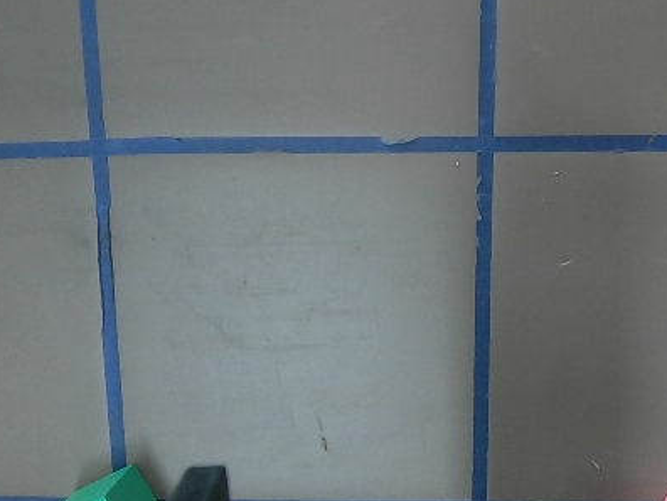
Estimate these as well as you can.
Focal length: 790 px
the point at (554,312) depth estimate: 483 mm
the point at (425,203) distance to camera: 484 mm
the point at (499,267) depth value: 484 mm
line length the point at (554,312) to the point at (327,83): 198 mm
distance between the point at (418,329) and the point at (425,203): 80 mm
